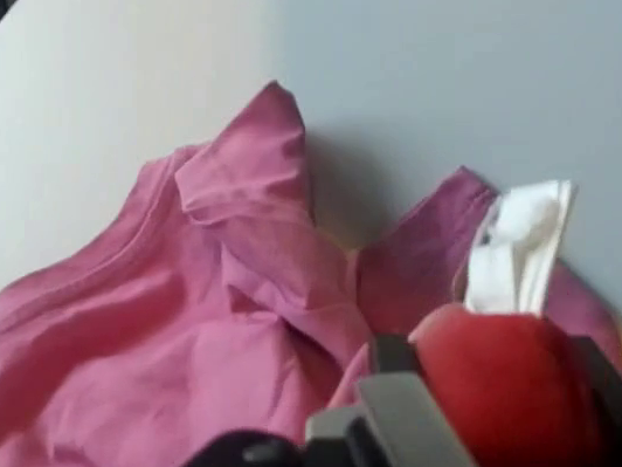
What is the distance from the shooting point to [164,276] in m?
0.291

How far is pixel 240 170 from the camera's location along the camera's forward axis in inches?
10.81

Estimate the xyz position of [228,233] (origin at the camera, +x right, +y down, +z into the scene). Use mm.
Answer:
(-24, 0, 252)

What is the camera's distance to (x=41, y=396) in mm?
272

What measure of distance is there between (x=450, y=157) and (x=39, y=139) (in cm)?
16.0

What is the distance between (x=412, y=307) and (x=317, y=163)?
6.4 cm

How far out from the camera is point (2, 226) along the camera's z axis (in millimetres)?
332

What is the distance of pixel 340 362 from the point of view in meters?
0.233

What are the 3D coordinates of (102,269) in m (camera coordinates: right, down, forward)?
(-0.071, 0.012, 0.291)

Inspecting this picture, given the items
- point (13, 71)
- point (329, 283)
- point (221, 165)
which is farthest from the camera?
point (13, 71)

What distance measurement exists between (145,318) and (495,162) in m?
0.128

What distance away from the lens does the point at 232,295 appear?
265 mm

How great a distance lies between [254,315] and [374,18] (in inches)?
4.85

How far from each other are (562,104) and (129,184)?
15.8 centimetres

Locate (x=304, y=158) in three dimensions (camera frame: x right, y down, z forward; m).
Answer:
(-0.002, -0.024, 0.277)

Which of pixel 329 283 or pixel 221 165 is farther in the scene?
pixel 221 165

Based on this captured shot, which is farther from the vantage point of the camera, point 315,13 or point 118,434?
point 315,13

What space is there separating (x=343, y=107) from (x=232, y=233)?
8.0 cm

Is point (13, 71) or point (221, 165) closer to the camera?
point (221, 165)

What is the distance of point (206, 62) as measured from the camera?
12.83 inches

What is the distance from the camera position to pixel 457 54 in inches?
11.82

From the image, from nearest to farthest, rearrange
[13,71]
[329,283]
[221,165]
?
[329,283] → [221,165] → [13,71]

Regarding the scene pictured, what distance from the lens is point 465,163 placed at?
291mm
